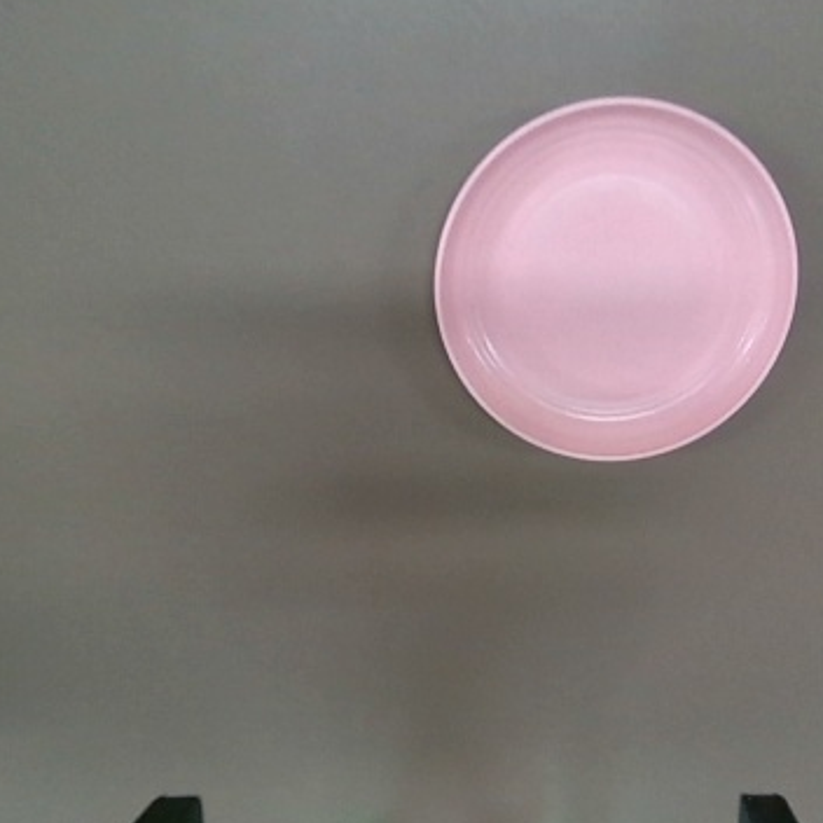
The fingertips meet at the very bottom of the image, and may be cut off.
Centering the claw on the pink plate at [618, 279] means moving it 5.9 centimeters right and 14.0 centimeters up.
